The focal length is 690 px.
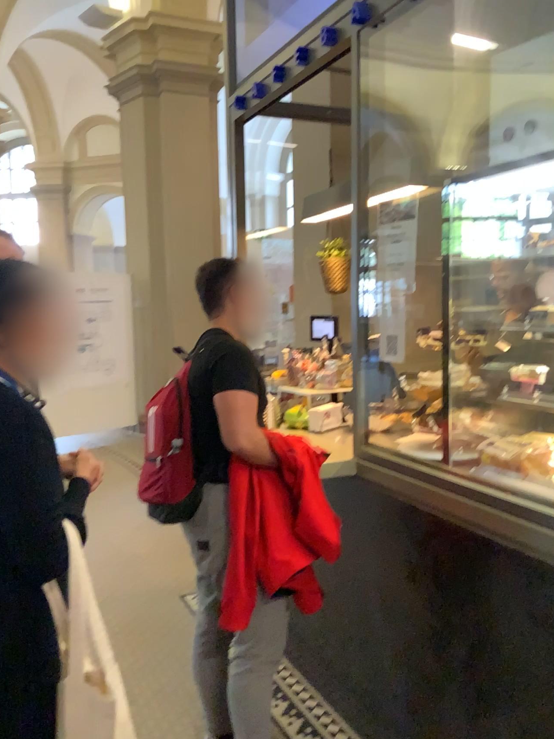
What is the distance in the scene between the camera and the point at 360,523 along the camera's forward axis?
2350 mm

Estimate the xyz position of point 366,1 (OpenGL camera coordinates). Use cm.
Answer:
(29, 119, -223)

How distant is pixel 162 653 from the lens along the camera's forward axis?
9.98ft

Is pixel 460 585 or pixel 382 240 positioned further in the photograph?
pixel 382 240

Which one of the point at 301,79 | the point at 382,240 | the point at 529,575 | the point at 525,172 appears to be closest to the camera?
the point at 529,575

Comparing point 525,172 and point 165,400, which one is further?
point 165,400

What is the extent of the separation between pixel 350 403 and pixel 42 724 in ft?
4.94

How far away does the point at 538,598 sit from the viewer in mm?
1602

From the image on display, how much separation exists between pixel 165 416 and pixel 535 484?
1084mm

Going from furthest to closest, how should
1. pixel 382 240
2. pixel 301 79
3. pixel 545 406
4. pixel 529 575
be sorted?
1. pixel 301 79
2. pixel 545 406
3. pixel 382 240
4. pixel 529 575

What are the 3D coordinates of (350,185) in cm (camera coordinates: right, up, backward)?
(25, 62, -233)

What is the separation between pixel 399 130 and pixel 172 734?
10.4 ft

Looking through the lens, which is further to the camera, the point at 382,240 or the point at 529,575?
the point at 382,240

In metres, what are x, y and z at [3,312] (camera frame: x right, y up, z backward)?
(-0.53, 0.11, -1.35)

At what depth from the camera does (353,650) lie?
245 cm

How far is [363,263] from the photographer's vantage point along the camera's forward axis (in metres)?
2.32

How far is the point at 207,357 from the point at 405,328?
26.5 inches

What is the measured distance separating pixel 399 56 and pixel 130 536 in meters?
3.31

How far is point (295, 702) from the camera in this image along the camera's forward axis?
265 cm

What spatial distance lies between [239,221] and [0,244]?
1694 millimetres

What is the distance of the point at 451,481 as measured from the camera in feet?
6.27

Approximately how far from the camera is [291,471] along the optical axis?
207 cm

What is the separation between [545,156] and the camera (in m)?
1.77
